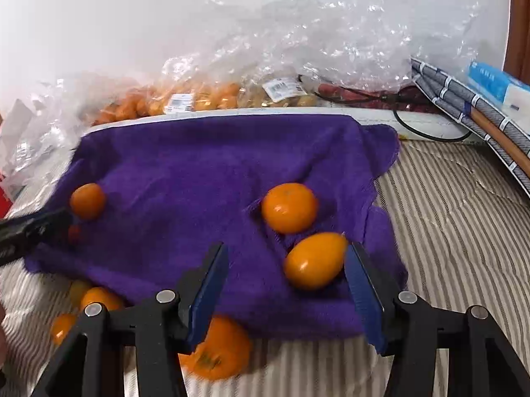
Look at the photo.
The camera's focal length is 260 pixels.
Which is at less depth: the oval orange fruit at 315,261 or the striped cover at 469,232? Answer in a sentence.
The oval orange fruit is nearer.
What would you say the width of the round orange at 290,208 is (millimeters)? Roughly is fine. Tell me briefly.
43 mm, roughly.
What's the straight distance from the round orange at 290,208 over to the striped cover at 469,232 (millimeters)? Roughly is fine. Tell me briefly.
Close to 161 mm.
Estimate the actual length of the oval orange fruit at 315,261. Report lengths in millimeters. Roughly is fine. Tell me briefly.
Approximately 44 mm.
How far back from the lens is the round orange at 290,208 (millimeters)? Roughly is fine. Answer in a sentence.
The round orange at 290,208 sits about 179 mm away.
